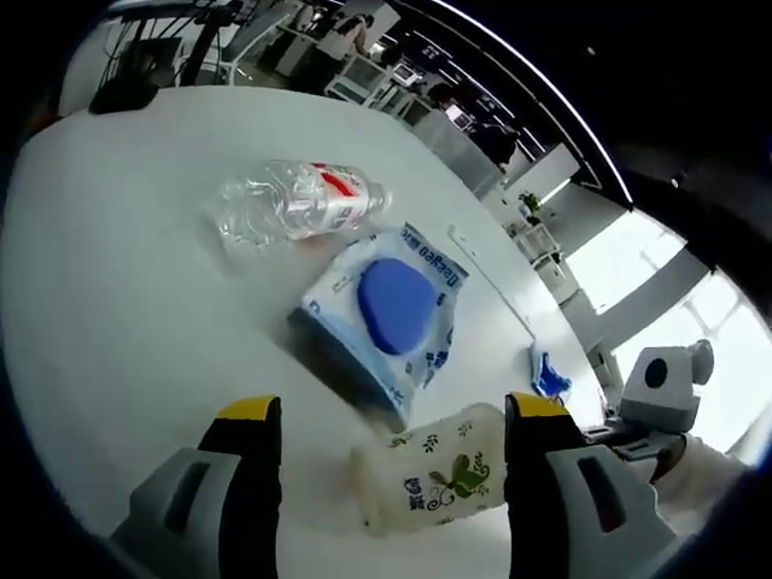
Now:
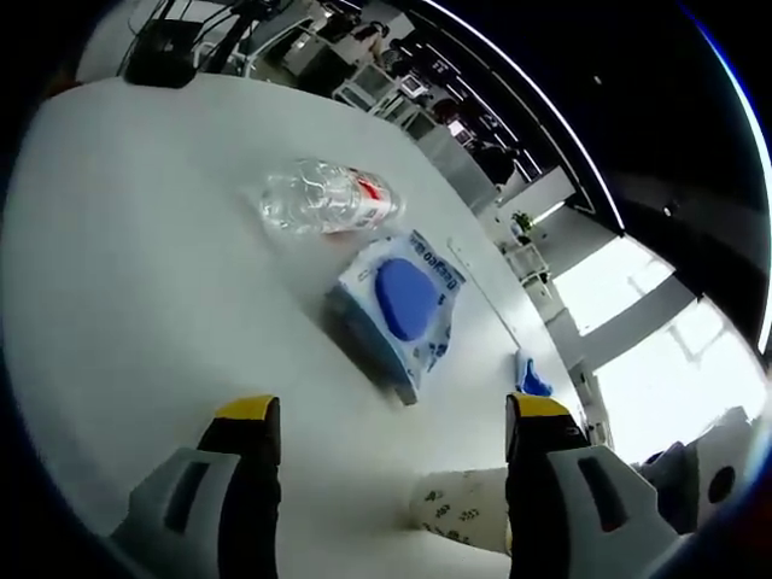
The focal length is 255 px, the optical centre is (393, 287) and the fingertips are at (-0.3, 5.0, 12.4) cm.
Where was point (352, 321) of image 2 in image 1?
[322, 344]
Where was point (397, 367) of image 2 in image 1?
[380, 394]
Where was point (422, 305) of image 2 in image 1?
[417, 309]
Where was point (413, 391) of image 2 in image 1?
[401, 419]
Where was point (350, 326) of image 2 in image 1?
[321, 349]
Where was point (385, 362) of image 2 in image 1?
[365, 388]
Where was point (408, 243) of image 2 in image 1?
[399, 238]
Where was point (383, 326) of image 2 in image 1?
[366, 343]
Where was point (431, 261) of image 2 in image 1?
[427, 256]
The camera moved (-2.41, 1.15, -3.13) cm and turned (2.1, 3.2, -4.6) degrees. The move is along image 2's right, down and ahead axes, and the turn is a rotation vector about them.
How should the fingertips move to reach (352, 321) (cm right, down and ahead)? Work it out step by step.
In image 1: (322, 344)
Lens distortion: small
Corrected for the turn = (322, 344) rotated by (-2.1, -3.2, 4.6) degrees = (301, 348)
Shift in x = 301 - 352 = -51 px
Pixels from centre = 301 - 393 = -92 px
Depth = (focal length * move right - pixels from centre * move ahead) / shift = (255 * (-2.41) - (-92) * (-3.13)) / (-51) = (-614.55 - 287.96) / (-51) = -902.51 / (-51) = 17.7 cm
Right of the camera = (x - centre x) * depth / focal length = (352 - 393) * 17.7 / 255 = -2.8 cm
Down from the camera = (y - centre y) * depth / focal length = (321 - 287) * 17.7 / 255 = 2.4 cm
From the fingertips = (right, down, depth) - fingertips = (-2.8, 2.4, 17.7) - (-0.3, 5.0, 12.4) = (-2.5, -2.6, 5.3) cm
Between the fingers? no
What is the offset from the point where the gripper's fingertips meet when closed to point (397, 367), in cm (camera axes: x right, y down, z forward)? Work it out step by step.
In image 1: (380, 394)
Lens distortion: small
Corrected for the turn = (380, 394) rotated by (-2.1, -3.2, 4.6) degrees = (356, 404)
Shift in x = 356 - 397 = -41 px
Pixels from centre = 356 - 393 = -37 px
Depth = (focal length * move right - pixels from centre * move ahead) / shift = (255 * (-2.41) - (-37) * (-3.13)) / (-41) = (-614.55 - 115.81) / (-41) = -730.36 / (-41) = 17.8 cm
Right of the camera ~ 0.3 cm
Down from the camera ~ 5.8 cm
From the fingertips = (right, down, depth) - fingertips = (0.3, 5.8, 17.8) - (-0.3, 5.0, 12.4) = (0.6, 0.8, 5.4) cm
Between the fingers? no
